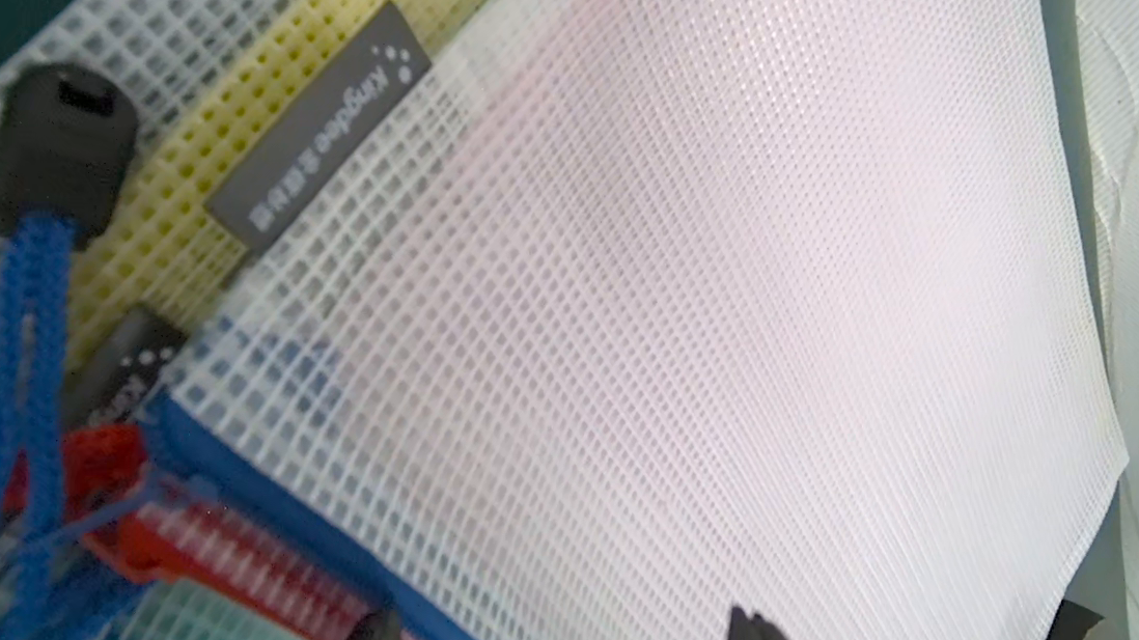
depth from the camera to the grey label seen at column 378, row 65 0.097 m
